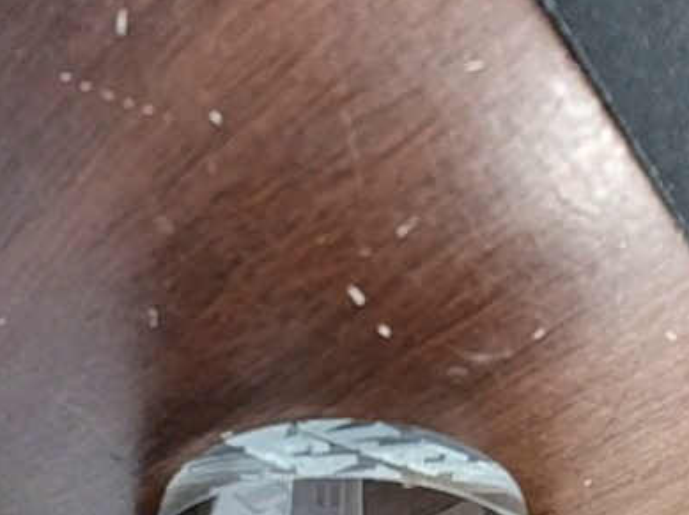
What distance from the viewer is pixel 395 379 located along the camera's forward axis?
7.2 centimetres

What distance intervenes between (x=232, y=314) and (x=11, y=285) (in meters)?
0.029

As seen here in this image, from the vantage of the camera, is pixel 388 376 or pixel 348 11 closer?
pixel 348 11

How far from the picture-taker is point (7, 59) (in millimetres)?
53

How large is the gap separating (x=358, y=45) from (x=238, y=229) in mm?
23

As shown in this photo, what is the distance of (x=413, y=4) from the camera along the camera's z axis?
51mm

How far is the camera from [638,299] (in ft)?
0.215

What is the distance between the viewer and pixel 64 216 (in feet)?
0.202

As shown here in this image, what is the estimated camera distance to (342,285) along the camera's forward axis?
0.065m

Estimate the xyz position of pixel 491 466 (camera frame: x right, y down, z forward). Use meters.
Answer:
(0.020, 0.028, 0.076)

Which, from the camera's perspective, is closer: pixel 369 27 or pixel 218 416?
pixel 369 27

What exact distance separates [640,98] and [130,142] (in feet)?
0.168

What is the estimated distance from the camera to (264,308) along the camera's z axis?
0.067 meters

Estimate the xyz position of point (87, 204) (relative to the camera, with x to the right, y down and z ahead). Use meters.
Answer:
(-0.028, -0.006, 0.061)

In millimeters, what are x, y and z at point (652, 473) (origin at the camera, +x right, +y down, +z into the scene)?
(49, 34, 82)

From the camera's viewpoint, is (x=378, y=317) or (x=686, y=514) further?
(x=686, y=514)

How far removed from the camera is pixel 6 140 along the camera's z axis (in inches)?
2.25

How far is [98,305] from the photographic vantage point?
0.221 feet

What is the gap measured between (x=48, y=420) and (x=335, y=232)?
5.2 cm

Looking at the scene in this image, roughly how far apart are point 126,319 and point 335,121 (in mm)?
35
